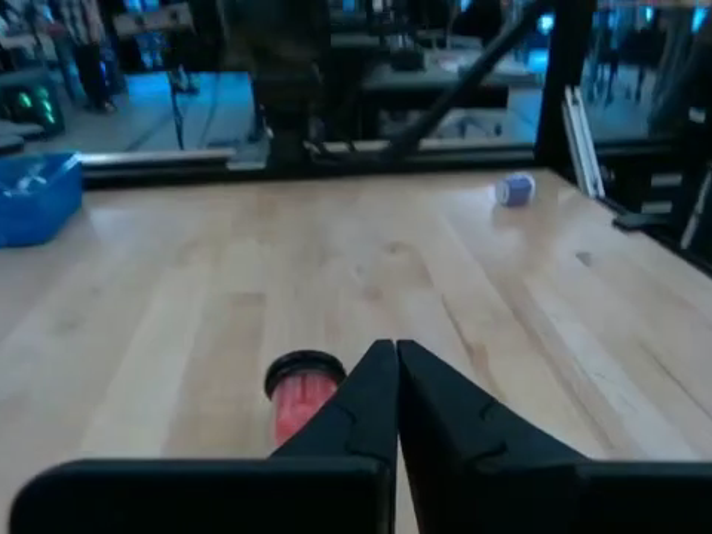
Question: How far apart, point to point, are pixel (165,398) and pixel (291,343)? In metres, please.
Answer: 0.089 m.

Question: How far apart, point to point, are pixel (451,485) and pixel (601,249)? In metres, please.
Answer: 0.452 m.

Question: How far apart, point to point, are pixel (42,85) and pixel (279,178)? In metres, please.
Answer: 4.357 m.

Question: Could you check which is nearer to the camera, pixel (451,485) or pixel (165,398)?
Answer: Pixel (451,485).

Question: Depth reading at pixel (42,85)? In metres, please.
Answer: 3.921 m.

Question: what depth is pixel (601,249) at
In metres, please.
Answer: 0.458 m.

